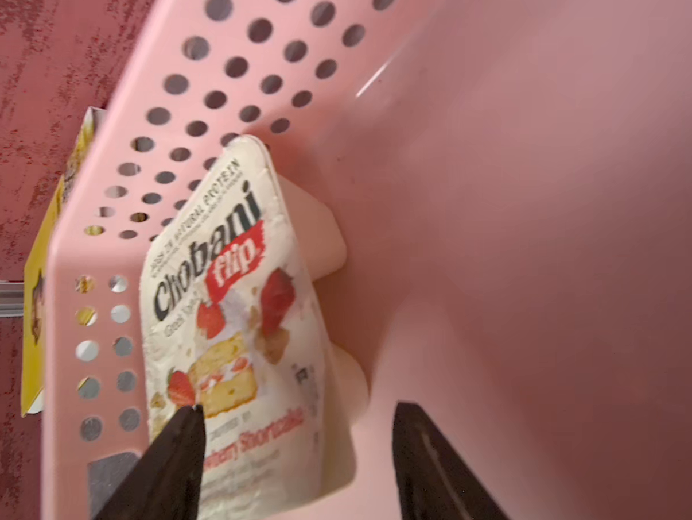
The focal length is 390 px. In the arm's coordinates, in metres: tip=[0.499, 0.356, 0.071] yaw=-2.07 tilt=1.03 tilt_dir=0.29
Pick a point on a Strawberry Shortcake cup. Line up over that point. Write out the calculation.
Strawberry Shortcake cup: at (225, 325)
Where the gripper would land: (308, 424)
Offset right in the picture ≈ -0.043 m
Offset up in the picture ≈ 0.020 m
Picture right, in the arm's axes = (cos(yaw), sin(yaw)) = (cos(-2.07), sin(-2.07)) = (-0.479, -0.878)
Picture up, in the arm's axes = (-sin(yaw), cos(yaw)) = (0.878, -0.479)
Move = offset right × picture right + offset up × picture up = -0.043 × (-0.479, -0.878) + 0.020 × (0.878, -0.479) = (0.038, 0.028) m
Goal = tip + move = (0.499, 0.356) + (0.038, 0.028) = (0.537, 0.384) m
Length of the move = √(0.038² + 0.028²) = 0.047 m
Lined up before moving (within 0.02 m)? 0.047 ≥ 0.02, so no
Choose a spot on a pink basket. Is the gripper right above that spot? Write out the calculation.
Pink basket: at (286, 20)
Where the gripper would land: (308, 424)
Offset right in the picture ≈ -0.010 m
Offset up in the picture ≈ 0.111 m
Picture right, in the arm's axes = (cos(yaw), sin(yaw)) = (cos(-2.07), sin(-2.07)) = (-0.479, -0.878)
Picture up, in the arm's axes = (-sin(yaw), cos(yaw)) = (0.878, -0.479)
Move = offset right × picture right + offset up × picture up = -0.010 × (-0.479, -0.878) + 0.111 × (0.878, -0.479) = (0.102, -0.044) m
Goal = tip + move = (0.499, 0.356) + (0.102, -0.044) = (0.601, 0.312) m
Length of the move = √(0.102² + (-0.044)²) = 0.111 m
Lined up (within 0.02 m)? 0.111 ≥ 0.02, so no
